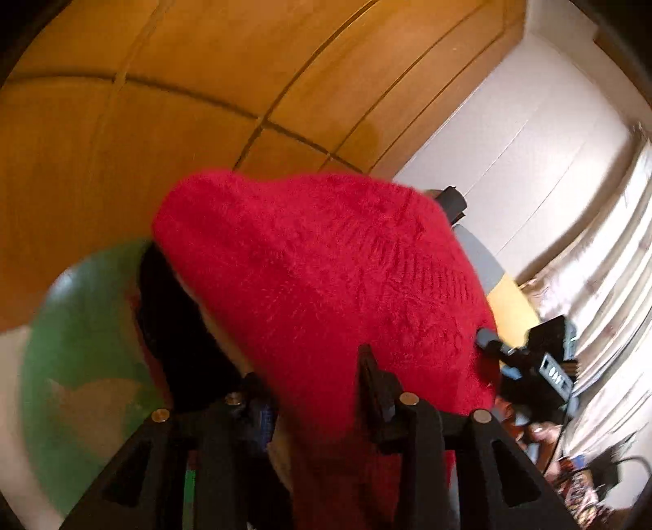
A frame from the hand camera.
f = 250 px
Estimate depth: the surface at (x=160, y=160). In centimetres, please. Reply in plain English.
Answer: Looking through the camera, the surface at (x=160, y=160) is about 42 cm away.
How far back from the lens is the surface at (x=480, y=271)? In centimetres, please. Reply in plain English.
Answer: Along the camera's viewing axis, the surface at (x=480, y=271) is 115 cm out.
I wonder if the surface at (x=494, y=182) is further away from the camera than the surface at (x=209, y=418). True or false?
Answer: True.
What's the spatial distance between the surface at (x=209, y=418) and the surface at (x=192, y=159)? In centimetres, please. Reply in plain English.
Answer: Straight-line distance, the surface at (x=209, y=418) to the surface at (x=192, y=159): 60 cm.
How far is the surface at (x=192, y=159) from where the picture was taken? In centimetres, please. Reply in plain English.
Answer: The surface at (x=192, y=159) lies at roughly 49 cm from the camera.
